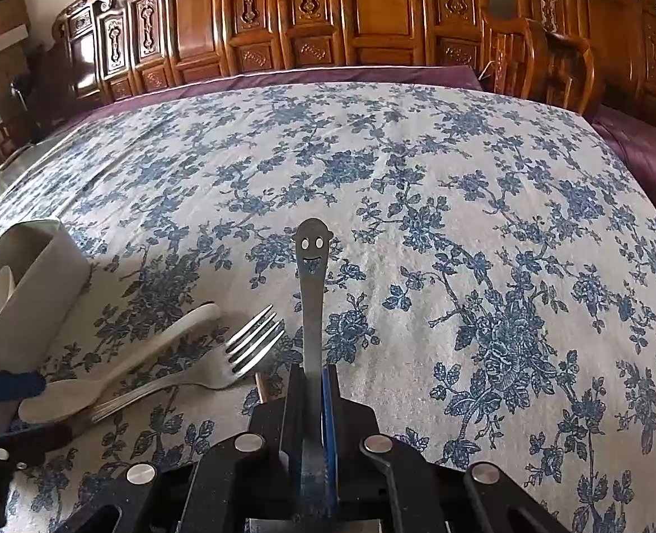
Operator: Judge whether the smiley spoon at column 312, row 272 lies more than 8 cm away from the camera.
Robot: yes
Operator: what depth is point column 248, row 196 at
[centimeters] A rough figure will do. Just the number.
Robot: 29
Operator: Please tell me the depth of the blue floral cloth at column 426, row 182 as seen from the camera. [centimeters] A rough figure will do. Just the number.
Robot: 28
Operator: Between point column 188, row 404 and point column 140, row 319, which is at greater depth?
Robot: point column 140, row 319
